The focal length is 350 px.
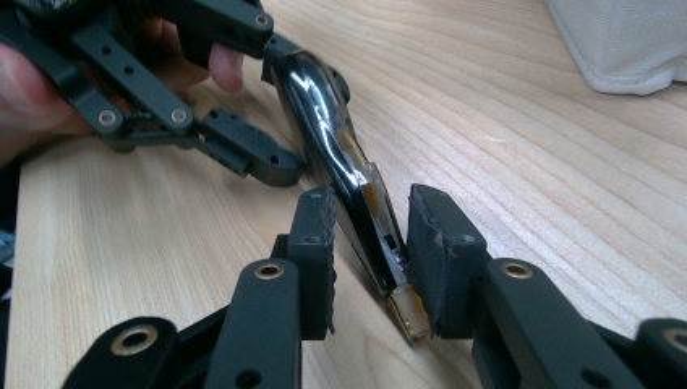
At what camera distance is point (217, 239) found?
147mm

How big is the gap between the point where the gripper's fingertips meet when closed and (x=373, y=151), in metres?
0.042

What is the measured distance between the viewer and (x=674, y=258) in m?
0.092

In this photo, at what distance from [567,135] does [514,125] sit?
1.8 centimetres

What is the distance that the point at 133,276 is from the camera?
15.0 cm

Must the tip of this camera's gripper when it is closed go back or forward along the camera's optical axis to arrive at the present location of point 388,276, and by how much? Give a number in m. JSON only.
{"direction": "back", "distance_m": 0.020}

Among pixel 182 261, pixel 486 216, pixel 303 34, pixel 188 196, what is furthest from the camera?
pixel 303 34

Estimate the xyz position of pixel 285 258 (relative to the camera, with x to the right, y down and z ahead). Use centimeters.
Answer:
(-1.2, 1.4, 7.4)

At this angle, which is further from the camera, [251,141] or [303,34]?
[303,34]

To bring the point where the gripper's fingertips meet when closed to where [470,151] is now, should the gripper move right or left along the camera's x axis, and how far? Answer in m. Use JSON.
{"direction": "right", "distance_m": 0.039}

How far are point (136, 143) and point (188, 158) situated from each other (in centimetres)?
5.8

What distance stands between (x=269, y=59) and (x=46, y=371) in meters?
0.151

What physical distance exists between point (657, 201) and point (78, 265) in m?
0.228

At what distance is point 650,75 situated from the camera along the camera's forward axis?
0.113 metres

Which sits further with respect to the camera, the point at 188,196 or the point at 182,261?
the point at 188,196

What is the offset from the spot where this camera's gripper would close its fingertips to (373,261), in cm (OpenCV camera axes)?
(-0.1, 1.1, -1.9)

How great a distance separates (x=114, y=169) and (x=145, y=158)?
0.071ft

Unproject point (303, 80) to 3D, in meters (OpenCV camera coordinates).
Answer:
(-0.012, -0.035, 0.107)

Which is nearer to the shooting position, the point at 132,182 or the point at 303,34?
the point at 132,182

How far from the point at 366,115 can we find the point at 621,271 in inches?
4.23

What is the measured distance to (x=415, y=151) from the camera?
0.457ft

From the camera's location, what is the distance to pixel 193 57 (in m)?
0.169

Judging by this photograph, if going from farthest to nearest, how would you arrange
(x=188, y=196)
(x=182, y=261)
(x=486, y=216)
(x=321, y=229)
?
(x=188, y=196) > (x=182, y=261) > (x=486, y=216) > (x=321, y=229)

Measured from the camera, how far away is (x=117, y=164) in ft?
0.671

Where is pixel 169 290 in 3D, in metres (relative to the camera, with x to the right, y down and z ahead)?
(-0.069, 0.039, 0.139)

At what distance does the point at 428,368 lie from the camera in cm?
9.6

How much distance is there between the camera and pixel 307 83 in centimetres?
10.6
